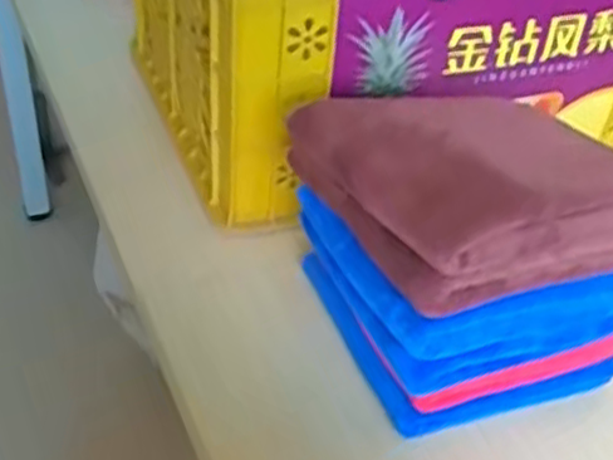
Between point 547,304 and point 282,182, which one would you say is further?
point 282,182

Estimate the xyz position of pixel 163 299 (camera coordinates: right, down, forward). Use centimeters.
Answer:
(-13.2, 6.4, 75.0)

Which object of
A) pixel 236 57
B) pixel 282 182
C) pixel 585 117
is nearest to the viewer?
pixel 236 57

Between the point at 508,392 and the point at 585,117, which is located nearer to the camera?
the point at 508,392

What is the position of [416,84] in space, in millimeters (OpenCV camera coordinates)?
(92, -121, 683)

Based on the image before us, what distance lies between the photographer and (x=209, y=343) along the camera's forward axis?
790 mm

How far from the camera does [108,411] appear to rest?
69.34 inches

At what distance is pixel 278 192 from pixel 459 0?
219mm

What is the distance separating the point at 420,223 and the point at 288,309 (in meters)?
0.342

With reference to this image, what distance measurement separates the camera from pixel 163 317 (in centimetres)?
76.8

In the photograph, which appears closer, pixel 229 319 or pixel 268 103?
pixel 268 103

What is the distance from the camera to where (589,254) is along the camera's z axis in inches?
19.15

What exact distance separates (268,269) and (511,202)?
1.067 ft

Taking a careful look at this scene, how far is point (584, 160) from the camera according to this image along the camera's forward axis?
1.663ft

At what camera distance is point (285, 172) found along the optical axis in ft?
2.265

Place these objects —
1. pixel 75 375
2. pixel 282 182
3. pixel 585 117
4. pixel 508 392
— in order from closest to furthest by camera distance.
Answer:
1. pixel 508 392
2. pixel 282 182
3. pixel 585 117
4. pixel 75 375

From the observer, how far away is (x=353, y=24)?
63.1cm

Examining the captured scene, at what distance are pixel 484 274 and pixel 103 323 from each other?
1263 mm

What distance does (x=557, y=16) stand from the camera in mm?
700

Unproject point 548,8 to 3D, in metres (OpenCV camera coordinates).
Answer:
(0.204, -0.187, 0.691)

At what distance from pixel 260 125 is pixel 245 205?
0.262 ft

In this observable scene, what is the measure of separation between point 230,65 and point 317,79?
0.230 ft

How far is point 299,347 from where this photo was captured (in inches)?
31.33
